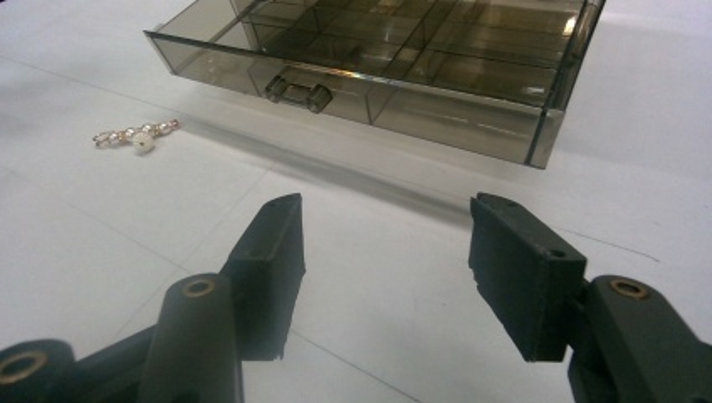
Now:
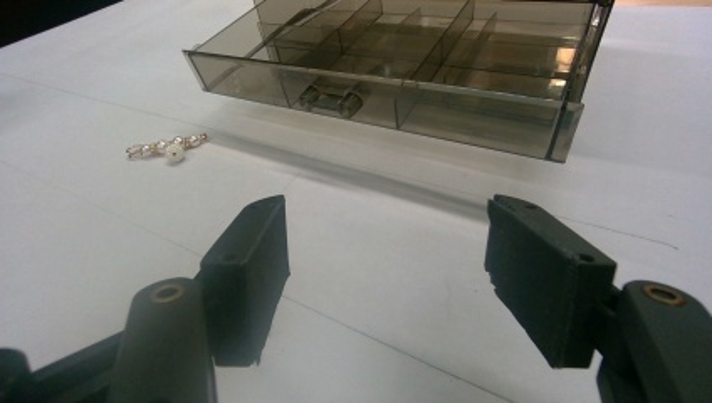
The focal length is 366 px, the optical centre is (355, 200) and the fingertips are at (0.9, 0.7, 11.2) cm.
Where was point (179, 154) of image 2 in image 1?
[148, 144]
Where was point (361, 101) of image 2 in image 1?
[331, 95]
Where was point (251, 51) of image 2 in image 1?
[218, 33]
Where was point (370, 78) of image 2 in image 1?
[339, 72]
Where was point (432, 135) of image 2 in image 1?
[407, 132]
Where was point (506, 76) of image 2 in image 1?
[491, 64]
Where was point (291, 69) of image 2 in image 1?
[258, 57]
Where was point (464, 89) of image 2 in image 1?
[440, 90]
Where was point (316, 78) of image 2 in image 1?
[284, 67]
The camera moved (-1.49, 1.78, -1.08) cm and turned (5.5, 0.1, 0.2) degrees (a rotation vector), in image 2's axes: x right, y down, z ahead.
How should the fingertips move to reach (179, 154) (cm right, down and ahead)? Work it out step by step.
Match in image 1: (148, 144)
Lens distortion: small
Corrected for the turn = (148, 144) rotated by (-5.5, -0.1, -0.2) degrees = (149, 180)
Parallax in x = 149 - 179 = -30 px
Pixels from centre = 149 - 355 = -206 px
Depth = (focal length × move right - pixels from centre × move ahead) / parallax = (366 × (-1.49) - (-206) × (-1.08)) / (-30) = (-545.34 - 222.48) / (-30) = -767.82 / (-30) = 25.6 cm
Right of the camera = (x - centre x) × depth / focal length = (179 - 355) × 25.6 / 366 = -12.3 cm
Down from the camera = (y - centre y) × depth / focal length = (154 - 200) × 25.6 / 366 = -3.2 cm
Offset = (right, down, depth) - fingertips = (-12.3, -3.2, 25.6) - (0.9, 0.7, 11.2) = (-13.2, -3.9, 14.4) cm
Between the fingers? no
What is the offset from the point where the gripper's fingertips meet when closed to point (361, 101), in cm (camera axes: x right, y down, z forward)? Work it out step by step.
Match in image 1: (331, 95)
Lens distortion: small
Corrected for the turn = (331, 95) rotated by (-5.5, -0.1, -0.2) degrees = (331, 132)
Parallax in y = 132 - 101 = 31 px
Pixels from centre = 132 - 200 = -68 px
Depth = (focal length × move down - pixels from centre × move ahead) / parallax = (366 × 1.78 - (-68) × (-1.08)) / 31 = (651.48 - 73.44) / 31 = 578.04 / 31 = 18.6 cm
Right of the camera = (x - centre x) × depth / focal length = (361 - 355) × 18.6 / 366 = 0.3 cm
Down from the camera = (y - centre y) × depth / focal length = (101 - 200) × 18.6 / 366 = -5.0 cm
Offset = (right, down, depth) - fingertips = (0.3, -5.0, 18.6) - (0.9, 0.7, 11.2) = (-0.6, -5.7, 7.4) cm
Between the fingers? no
